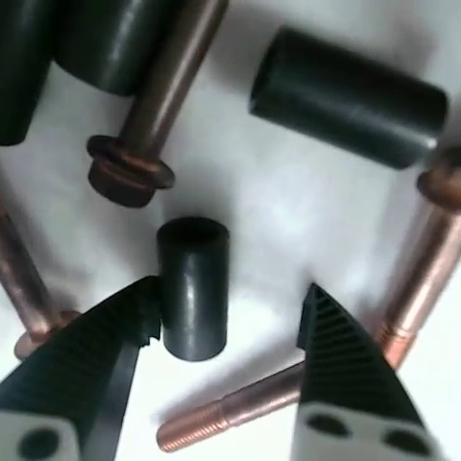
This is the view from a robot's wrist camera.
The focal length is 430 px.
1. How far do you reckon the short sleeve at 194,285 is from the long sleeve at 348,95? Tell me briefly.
Between the short sleeve at 194,285 and the long sleeve at 348,95, the distance is 6 centimetres.
